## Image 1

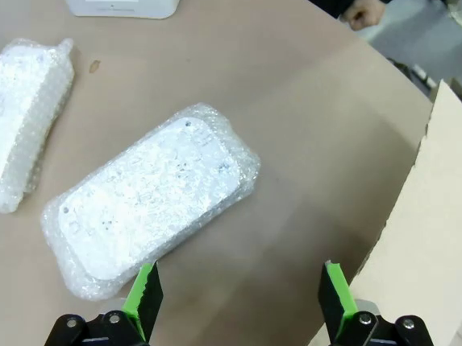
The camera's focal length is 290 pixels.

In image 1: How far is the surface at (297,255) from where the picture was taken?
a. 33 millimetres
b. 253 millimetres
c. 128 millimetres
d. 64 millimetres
b.
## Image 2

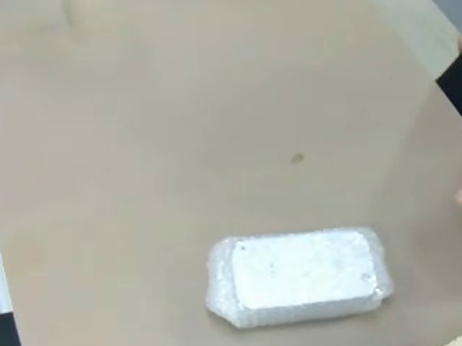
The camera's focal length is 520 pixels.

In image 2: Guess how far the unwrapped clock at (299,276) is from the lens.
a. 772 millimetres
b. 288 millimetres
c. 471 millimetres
c.
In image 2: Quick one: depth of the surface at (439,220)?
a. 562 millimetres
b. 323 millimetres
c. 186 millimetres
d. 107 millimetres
a.
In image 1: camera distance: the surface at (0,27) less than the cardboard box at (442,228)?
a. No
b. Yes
a.
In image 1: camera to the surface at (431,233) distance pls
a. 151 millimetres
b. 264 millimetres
a.
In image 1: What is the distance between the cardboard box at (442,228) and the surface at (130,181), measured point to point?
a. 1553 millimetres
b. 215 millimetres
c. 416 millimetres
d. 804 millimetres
b.
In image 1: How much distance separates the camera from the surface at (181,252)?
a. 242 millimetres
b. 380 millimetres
a.
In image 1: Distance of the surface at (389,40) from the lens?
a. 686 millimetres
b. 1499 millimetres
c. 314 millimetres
b.
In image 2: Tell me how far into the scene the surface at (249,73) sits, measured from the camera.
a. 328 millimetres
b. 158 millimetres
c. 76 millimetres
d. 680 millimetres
d.
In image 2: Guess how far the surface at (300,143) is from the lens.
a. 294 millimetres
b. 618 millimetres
b.
